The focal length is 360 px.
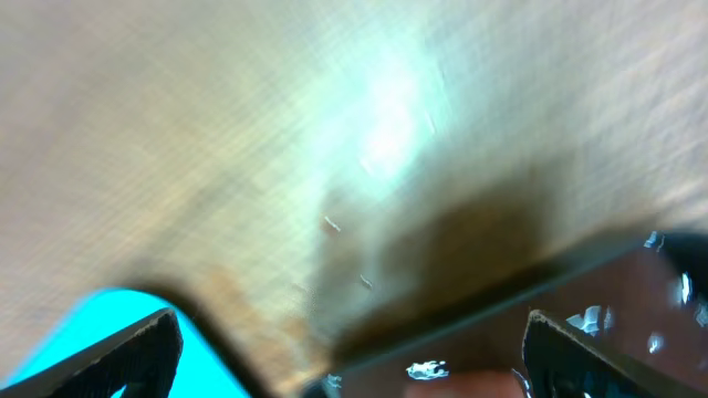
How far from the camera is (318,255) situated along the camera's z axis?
0.193 meters

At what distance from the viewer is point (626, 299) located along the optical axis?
6.31 inches

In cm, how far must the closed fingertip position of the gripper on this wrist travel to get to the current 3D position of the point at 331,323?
10.6

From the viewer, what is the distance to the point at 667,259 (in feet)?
0.512

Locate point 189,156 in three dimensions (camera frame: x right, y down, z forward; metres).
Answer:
(-0.095, -0.024, 0.211)

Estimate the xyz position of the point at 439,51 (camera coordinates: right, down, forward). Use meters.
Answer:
(0.043, -0.071, 0.173)

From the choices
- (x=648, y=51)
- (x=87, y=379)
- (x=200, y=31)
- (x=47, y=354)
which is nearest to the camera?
(x=87, y=379)

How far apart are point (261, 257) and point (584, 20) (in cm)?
19.7

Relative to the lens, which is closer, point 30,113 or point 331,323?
point 331,323

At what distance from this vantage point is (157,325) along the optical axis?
0.085m

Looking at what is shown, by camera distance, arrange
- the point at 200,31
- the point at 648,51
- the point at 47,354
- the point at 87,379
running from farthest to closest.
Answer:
1. the point at 47,354
2. the point at 200,31
3. the point at 648,51
4. the point at 87,379

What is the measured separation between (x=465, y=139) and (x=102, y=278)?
23.7 cm

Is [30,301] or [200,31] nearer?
[200,31]

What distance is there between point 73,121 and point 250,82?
128mm

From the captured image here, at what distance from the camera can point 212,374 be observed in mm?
211

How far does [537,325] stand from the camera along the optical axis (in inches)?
3.49

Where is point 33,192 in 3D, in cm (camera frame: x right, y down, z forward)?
(-21.7, -0.3, 24.3)

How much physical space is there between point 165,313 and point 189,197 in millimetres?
134

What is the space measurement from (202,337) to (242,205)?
0.086m

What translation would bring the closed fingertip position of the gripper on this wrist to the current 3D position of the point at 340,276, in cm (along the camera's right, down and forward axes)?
(-0.5, 0.7, 9.7)

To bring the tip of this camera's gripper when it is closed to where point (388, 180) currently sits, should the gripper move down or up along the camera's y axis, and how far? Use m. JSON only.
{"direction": "up", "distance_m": 0.043}

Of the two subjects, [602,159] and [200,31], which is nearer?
[602,159]

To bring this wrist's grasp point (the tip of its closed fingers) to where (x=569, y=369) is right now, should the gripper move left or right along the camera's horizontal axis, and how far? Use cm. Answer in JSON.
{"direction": "right", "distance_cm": 4.7}

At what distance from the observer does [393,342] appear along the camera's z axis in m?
0.190

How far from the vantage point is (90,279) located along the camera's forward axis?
0.233m

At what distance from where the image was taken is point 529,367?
92 millimetres

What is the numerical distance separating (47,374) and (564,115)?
19.3 centimetres
